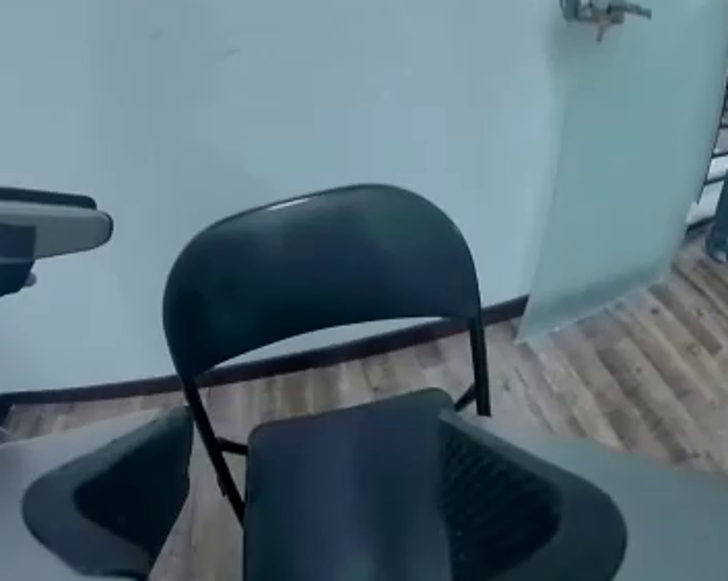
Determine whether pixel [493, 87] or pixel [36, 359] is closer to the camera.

Pixel [493, 87]

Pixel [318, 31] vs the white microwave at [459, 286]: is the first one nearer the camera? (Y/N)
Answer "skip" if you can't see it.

skip

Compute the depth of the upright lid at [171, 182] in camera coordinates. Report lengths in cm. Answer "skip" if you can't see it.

skip

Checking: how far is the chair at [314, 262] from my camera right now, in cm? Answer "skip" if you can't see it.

Around 38.9 cm

